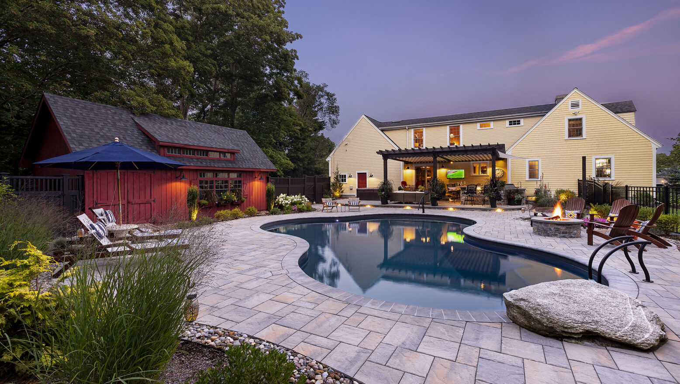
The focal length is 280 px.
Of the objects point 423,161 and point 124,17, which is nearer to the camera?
point 124,17

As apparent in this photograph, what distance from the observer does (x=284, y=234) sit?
927cm

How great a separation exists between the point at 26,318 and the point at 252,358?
1.58m

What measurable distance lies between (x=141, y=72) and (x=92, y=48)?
3.29 metres

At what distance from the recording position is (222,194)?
1228cm

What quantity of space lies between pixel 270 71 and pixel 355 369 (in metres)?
22.1

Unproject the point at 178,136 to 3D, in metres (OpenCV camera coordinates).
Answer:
(-6.65, -2.30, 11.72)

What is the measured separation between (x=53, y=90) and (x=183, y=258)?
51.4 ft

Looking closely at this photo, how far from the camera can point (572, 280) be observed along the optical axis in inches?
126

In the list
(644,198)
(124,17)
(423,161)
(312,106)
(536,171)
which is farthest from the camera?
(312,106)

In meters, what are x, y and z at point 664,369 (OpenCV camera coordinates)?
(2.58, 1.41, 2.26)

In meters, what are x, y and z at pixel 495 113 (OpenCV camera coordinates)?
(10.90, -5.54, 19.98)

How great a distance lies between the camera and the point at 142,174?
975cm

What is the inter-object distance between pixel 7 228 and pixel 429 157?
17.7m

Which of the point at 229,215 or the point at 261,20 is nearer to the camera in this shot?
the point at 229,215

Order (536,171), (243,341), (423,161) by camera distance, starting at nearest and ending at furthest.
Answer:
(243,341) → (536,171) → (423,161)

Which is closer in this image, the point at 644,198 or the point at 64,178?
the point at 64,178

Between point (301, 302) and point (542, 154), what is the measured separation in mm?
18659

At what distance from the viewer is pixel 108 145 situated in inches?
271

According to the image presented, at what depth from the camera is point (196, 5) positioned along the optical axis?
17766mm

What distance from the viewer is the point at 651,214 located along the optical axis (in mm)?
7578

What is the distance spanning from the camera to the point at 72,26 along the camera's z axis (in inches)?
425

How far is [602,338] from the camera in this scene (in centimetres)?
268
